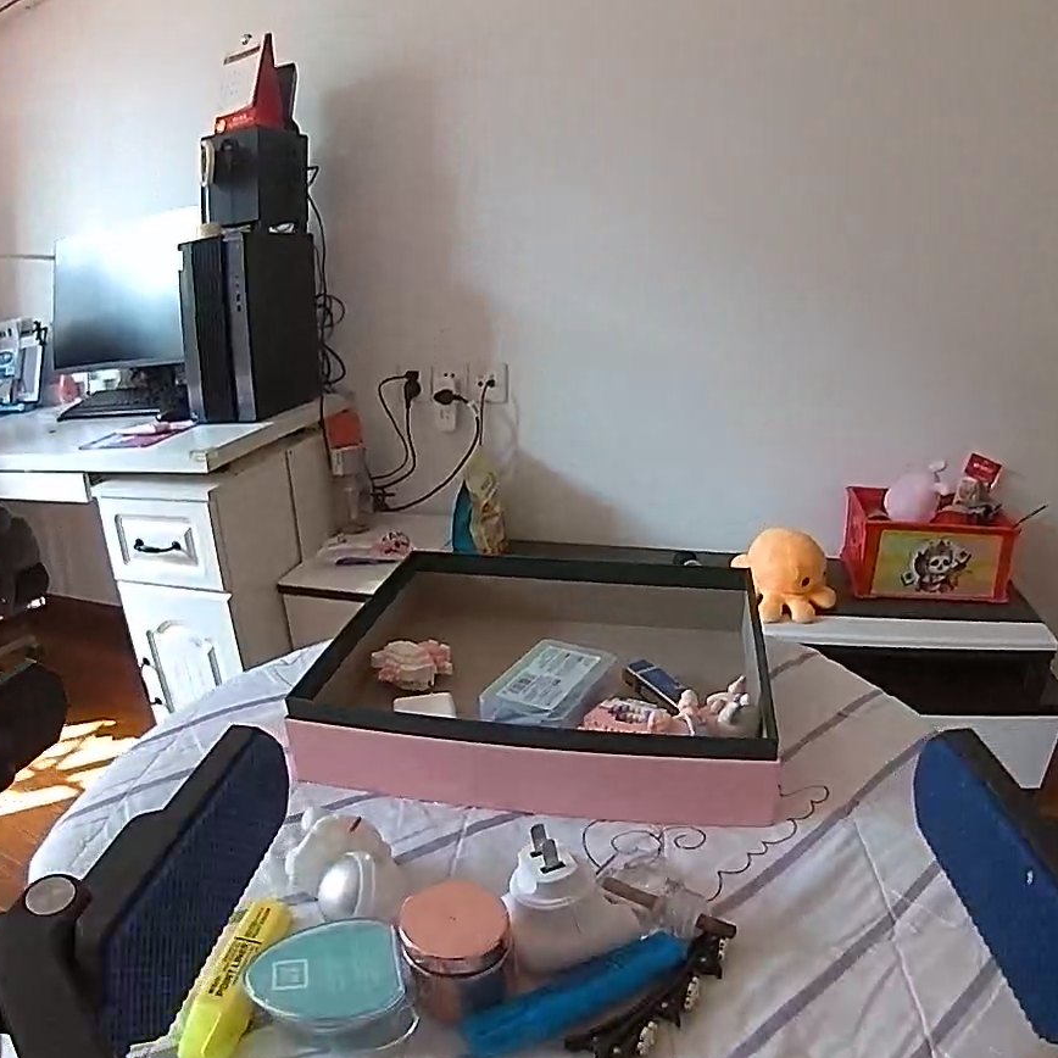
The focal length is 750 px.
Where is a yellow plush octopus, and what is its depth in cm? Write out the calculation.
Location: (789, 564)
Opposite edges: (763, 530), (811, 620)
Apparent size = √((811 − 763)² + (620 − 530)²) = 102 px
Actual size ≈ 18.4 cm
Distance from the camera = focal length × actual size / apparent size = 750 × 18.4 / 102 = 135.3 cm
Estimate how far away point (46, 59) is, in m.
1.48
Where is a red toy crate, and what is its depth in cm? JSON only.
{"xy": [951, 560], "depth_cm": 133.8}
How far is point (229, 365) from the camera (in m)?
1.31
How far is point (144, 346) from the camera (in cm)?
150.7
